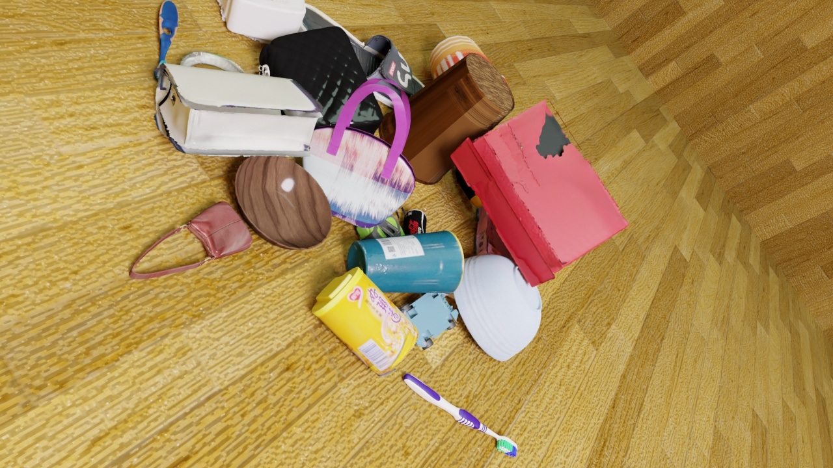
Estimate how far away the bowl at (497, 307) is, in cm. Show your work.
Edges: (499, 255), (499, 361)
Real span ≈ 14.4 cm
Span in pixels = 361 - 255 = 106 px
Focal length ≈ 600 px
Depth = focal length * real span / span in pixels = 600 * 14.4 / 106 = 81.5 cm
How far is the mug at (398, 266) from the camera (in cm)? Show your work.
Edges: (346, 262), (464, 262)
Real span ≈ 13.8 cm
Span in pixels = 464 - 346 = 118 px
Depth = focal length * real span / span in pixels = 600 * 13.8 / 118 = 70.2 cm
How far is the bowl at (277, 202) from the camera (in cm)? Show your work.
Edges: (237, 202), (328, 202)
Real span ≈ 9.9 cm
Span in pixels = 328 - 237 = 91 px
Depth = focal length * real span / span in pixels = 600 * 9.9 / 91 = 65.3 cm
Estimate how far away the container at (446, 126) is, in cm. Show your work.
Edges: (404, 155), (502, 76)
Real span ≈ 18.7 cm
Span in pixels = sqrt((502 - 404)^2 + (155 - 76)^2) = 126 px
Depth = focal length * real span / span in pixels = 600 * 18.7 / 126 = 89.0 cm
